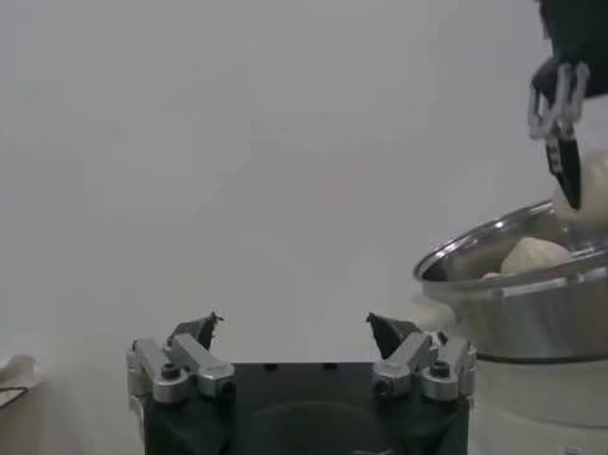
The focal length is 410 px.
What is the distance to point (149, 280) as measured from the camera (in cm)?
64.3

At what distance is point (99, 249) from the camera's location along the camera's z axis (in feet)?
2.09

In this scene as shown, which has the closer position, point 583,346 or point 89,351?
point 583,346

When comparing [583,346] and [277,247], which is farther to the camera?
[277,247]

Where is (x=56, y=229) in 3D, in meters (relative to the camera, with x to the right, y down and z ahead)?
(-0.406, 0.003, 0.633)

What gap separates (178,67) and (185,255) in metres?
0.29

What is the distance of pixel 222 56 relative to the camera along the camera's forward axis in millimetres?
607

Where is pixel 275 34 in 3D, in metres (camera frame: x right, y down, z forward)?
(-0.043, -0.286, 0.600)

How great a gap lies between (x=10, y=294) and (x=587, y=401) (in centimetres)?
77.5

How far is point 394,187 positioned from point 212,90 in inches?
12.31

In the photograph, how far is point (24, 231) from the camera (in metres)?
0.63

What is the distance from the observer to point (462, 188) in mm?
606

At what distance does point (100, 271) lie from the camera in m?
0.64

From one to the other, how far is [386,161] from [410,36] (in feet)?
0.59

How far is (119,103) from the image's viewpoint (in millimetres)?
617

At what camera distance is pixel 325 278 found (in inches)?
25.38

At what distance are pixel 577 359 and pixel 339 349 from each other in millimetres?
371

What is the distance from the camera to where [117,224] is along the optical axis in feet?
2.08

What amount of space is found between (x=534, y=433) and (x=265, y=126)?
1.608 ft

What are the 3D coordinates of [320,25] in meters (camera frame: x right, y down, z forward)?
(0.022, -0.295, 0.597)
